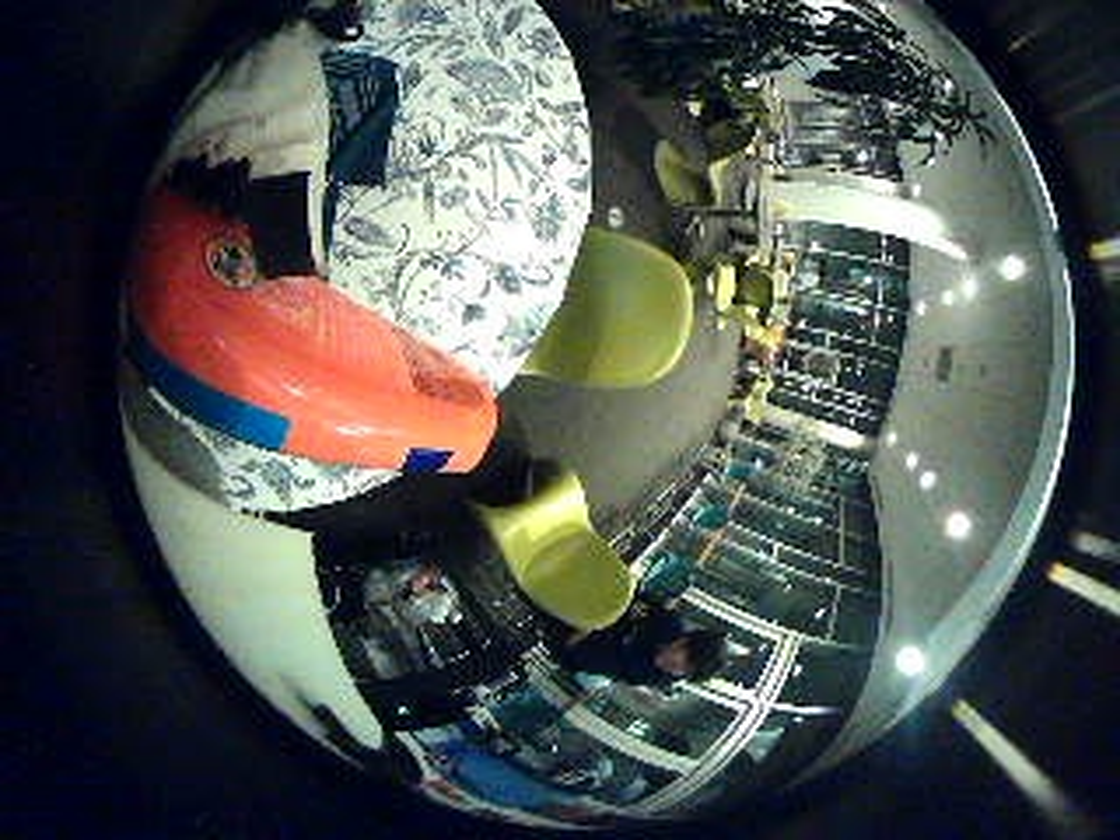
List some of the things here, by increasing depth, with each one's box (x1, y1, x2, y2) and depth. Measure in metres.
- yellow-green chair: [522, 228, 693, 388]; 0.751 m
- yellow-green chair: [472, 469, 634, 630]; 1.140 m
- yellow-green chair: [654, 140, 714, 206]; 1.961 m
- yellow-green chair: [707, 262, 738, 312]; 2.368 m
- yellow-green chair: [732, 262, 777, 308]; 2.922 m
- yellow-green chair: [746, 374, 774, 424]; 5.683 m

